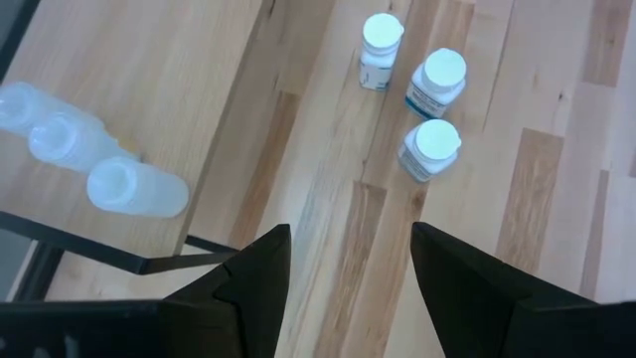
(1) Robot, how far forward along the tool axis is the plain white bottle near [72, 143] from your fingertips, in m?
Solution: About 0.090m, forward only.
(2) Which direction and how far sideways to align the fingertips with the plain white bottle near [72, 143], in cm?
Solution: I'd say 15.9cm to the left.
